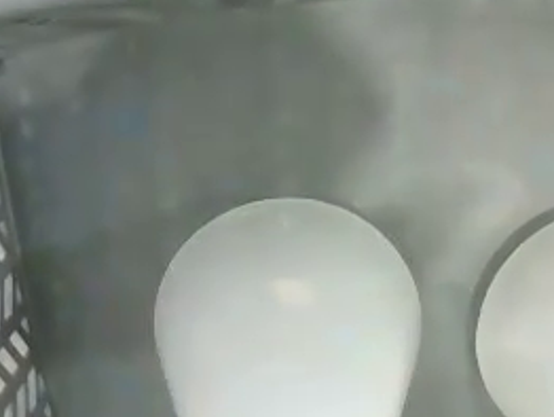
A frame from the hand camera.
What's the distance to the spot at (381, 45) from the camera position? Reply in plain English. The camera sees the spot at (381, 45) at a depth of 23.1 cm.
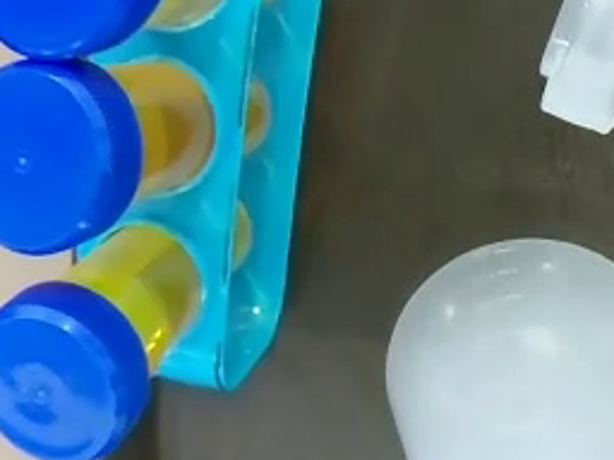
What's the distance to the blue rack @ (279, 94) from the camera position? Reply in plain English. The camera sees the blue rack @ (279, 94) at a depth of 22.7 cm.
